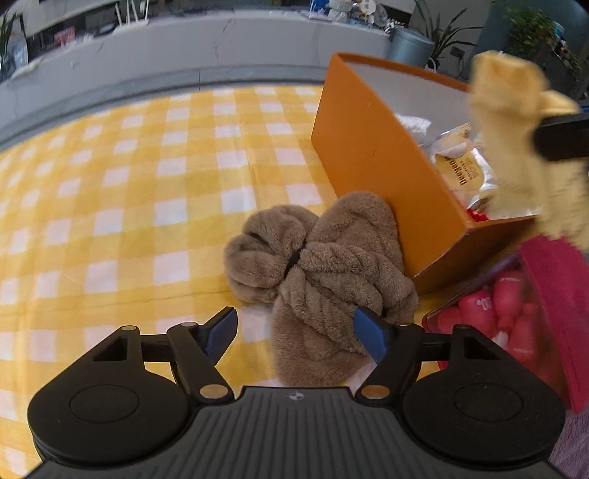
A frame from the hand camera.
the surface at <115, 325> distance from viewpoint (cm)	16
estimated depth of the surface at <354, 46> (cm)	130
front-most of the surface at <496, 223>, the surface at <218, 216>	surface at <496, 223>
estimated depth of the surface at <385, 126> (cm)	17
